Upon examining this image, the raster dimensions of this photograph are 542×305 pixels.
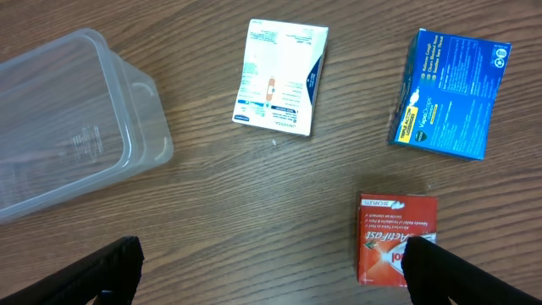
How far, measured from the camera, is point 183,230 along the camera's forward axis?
327 millimetres

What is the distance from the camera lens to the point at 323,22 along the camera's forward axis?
0.31m

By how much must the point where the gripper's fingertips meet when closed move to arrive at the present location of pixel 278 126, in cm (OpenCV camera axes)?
(1.0, -5.9, 18.2)

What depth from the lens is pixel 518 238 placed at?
272 millimetres

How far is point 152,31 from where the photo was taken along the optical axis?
0.34 m

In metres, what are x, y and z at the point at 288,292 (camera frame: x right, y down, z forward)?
(0.022, 0.158, 0.305)

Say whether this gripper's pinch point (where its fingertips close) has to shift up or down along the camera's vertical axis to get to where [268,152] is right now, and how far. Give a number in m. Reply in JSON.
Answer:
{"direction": "up", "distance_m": 0.033}

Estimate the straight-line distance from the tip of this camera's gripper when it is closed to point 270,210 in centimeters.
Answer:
21.9

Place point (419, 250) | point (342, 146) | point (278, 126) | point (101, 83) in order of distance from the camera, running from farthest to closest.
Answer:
1. point (101, 83)
2. point (342, 146)
3. point (278, 126)
4. point (419, 250)

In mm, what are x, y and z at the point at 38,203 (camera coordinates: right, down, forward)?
(-209, 48, 247)

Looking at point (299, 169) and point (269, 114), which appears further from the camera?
point (299, 169)

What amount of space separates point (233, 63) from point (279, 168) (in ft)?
0.44

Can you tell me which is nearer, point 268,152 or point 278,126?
point 278,126

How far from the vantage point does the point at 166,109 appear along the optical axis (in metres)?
0.34

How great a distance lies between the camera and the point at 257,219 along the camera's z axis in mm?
313

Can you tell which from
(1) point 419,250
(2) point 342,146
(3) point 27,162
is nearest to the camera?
(1) point 419,250

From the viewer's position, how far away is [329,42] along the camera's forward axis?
309 millimetres

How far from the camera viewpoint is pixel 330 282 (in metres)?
0.30

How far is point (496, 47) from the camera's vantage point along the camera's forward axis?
0.26 meters

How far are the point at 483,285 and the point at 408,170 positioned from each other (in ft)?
0.82

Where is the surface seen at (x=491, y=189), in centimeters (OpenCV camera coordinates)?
(22.8, 3.9, 27.7)

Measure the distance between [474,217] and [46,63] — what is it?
18.00 inches

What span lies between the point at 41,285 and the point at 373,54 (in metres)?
0.32

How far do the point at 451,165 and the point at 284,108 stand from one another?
0.18m

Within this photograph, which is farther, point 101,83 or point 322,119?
point 101,83

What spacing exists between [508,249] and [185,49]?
414mm

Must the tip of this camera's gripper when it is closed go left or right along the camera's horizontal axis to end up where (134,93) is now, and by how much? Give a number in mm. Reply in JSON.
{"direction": "left", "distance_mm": 131}
